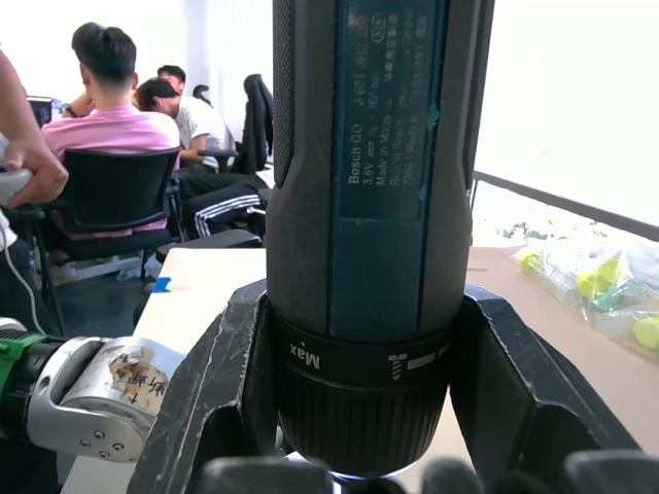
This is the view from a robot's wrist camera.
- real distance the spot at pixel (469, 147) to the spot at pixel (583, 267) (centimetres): 52.9
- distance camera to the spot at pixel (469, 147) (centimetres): 6.3
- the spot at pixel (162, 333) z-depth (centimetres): 40.4
